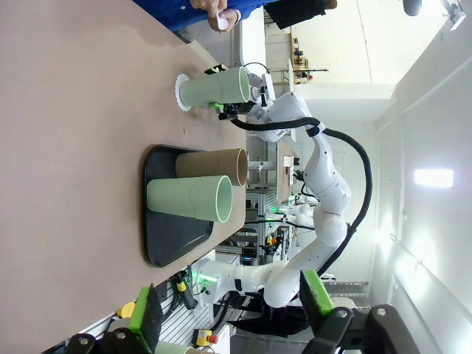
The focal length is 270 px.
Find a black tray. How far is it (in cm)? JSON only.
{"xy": [171, 235], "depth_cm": 60.6}
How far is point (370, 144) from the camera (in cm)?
448.5
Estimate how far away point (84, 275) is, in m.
0.356
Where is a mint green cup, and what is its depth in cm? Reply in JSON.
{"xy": [203, 198], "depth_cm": 43.5}
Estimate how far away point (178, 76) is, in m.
0.576
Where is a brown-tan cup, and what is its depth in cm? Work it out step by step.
Location: (222, 162)
Endpoints: (175, 167), (247, 167)
Span in the image = 247 - 175 = 72 px
True span ~ 16.4 cm
Depth = focal length * true span / span in the image = 270 * 16.4 / 72 = 61.5 cm
